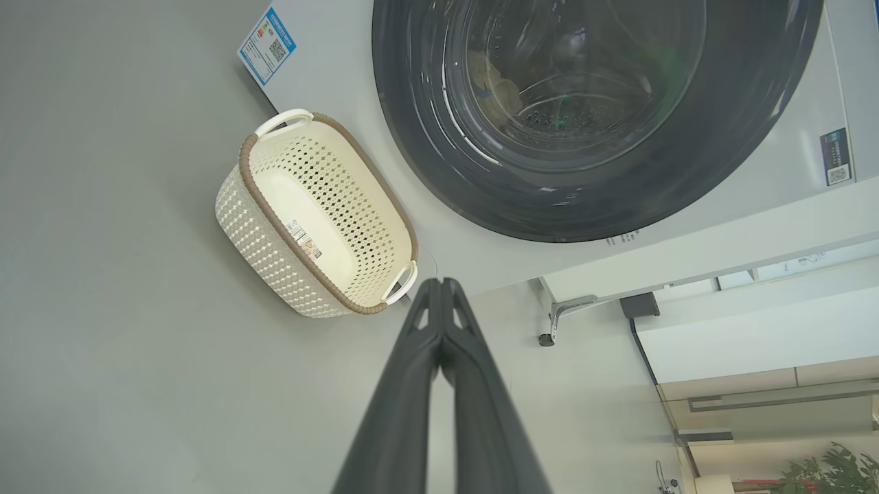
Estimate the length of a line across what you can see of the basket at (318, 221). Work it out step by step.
Physical size ~ 24.9 cm
Opposite edges: (255, 270), (379, 175)
Size in pixels = sqrt((379 - 255)**2 + (270 - 175)**2) = 156 px
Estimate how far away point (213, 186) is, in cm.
49.4
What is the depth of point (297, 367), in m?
0.497
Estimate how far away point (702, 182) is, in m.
0.391
